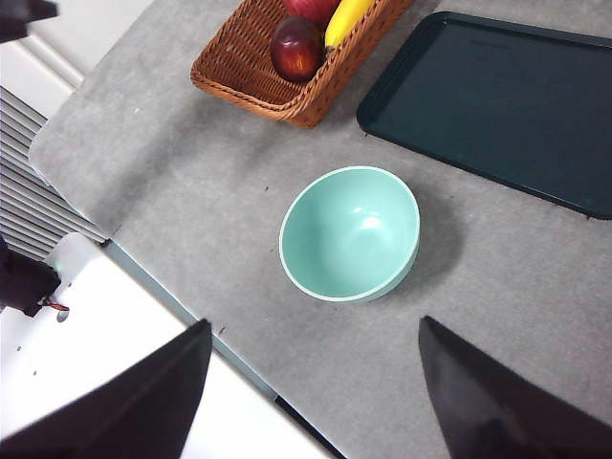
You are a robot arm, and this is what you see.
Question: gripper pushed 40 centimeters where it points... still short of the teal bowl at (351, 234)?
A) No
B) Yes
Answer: A)

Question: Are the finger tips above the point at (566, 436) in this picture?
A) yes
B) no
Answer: A)

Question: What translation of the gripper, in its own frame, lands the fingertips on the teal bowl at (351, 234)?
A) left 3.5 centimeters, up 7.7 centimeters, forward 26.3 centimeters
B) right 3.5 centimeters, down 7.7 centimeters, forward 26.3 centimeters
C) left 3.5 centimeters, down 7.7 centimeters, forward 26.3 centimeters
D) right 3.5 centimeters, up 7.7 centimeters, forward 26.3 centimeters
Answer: B)

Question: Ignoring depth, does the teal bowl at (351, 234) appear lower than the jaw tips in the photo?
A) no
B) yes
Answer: A)

